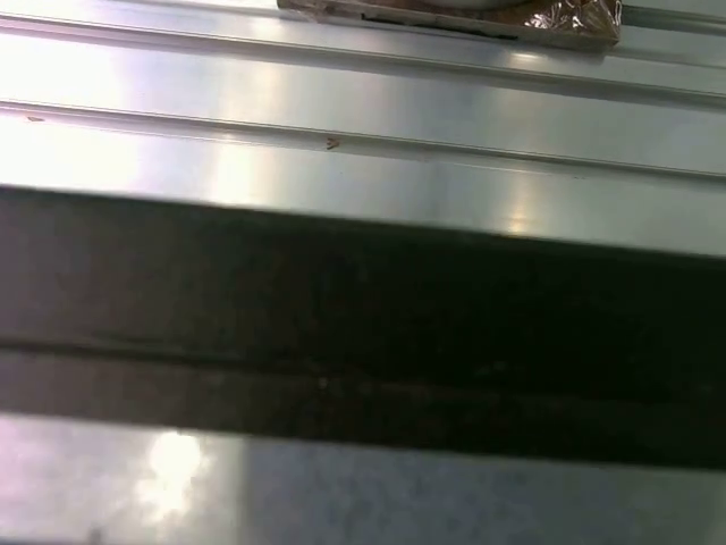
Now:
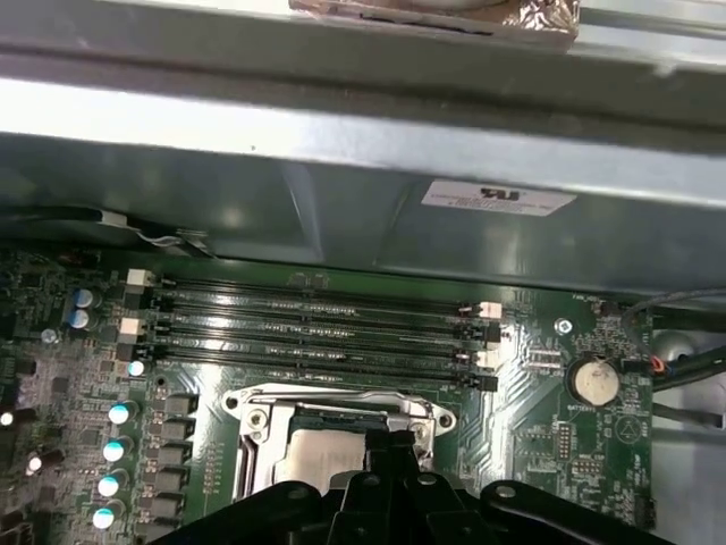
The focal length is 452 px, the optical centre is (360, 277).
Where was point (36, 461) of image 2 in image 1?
out of view
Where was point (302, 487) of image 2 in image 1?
out of view
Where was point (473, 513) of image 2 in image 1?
on the gripper
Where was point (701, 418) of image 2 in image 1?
out of view
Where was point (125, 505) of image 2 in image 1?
out of view
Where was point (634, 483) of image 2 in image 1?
out of view
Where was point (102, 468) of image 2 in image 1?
out of view
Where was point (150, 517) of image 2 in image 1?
out of view
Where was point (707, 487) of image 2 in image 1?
out of view
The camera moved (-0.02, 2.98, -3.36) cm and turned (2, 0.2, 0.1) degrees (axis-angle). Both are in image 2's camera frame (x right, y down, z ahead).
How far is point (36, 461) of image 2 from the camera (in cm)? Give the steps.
Same point in image 1: out of view, so can't triangulate
Depth by eye: about 17.8 cm
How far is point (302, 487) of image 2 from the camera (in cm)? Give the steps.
Same point in image 1: out of view, so can't triangulate
Depth by eye: about 11.0 cm
